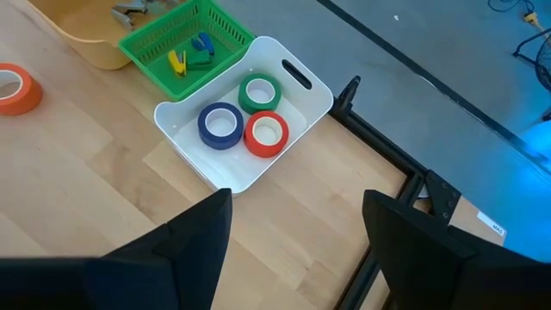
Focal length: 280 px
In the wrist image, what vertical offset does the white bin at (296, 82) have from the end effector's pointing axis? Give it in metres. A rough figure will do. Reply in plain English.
Moving 0.01 metres up aligns it.
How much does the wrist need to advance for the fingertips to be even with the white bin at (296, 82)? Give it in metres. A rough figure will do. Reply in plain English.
0.31 metres from the fingertips.
